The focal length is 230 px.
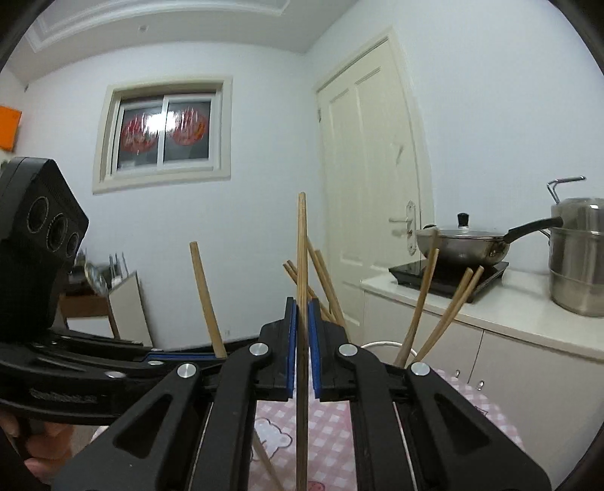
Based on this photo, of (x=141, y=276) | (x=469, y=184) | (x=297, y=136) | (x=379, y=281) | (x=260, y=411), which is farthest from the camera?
(x=297, y=136)

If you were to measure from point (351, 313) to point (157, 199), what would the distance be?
1.532m

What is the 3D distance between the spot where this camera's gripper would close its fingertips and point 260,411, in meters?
0.247

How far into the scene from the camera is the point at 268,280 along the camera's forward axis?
166.6 cm

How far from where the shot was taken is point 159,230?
4.389ft

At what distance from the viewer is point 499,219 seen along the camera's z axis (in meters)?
0.623

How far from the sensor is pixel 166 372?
0.081 meters

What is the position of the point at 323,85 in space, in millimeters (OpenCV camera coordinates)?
(177, -1251, 1500)

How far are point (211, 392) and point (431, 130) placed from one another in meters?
1.136

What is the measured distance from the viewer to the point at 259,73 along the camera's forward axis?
1.496 metres

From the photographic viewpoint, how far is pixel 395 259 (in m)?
1.151

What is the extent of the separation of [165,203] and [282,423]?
1494 millimetres

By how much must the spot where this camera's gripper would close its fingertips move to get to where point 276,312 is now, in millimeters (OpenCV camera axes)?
(-180, 460, 1584)

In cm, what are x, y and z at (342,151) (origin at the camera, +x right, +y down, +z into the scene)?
(27.8, -63.9, 145.6)

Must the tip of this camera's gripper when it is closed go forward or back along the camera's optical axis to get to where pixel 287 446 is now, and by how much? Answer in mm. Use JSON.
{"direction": "forward", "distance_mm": 74}

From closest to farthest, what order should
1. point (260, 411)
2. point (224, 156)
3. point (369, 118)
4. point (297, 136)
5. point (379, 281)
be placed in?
point (260, 411) < point (379, 281) < point (369, 118) < point (224, 156) < point (297, 136)

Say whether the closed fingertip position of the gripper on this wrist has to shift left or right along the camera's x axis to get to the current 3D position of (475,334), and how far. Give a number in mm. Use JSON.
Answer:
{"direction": "right", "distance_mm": 339}

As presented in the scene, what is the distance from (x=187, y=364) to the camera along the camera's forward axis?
6.8cm

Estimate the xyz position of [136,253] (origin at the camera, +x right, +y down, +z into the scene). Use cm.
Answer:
(-108.3, 4.1, 127.4)

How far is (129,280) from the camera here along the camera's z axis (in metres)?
1.050

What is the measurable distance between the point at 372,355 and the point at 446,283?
19.60 inches

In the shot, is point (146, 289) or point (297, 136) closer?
point (146, 289)

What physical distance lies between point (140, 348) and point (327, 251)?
1684 mm

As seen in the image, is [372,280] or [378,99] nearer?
[372,280]

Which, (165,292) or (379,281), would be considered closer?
(379,281)

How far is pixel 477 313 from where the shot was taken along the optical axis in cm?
35.3

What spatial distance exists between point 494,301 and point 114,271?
1743 millimetres
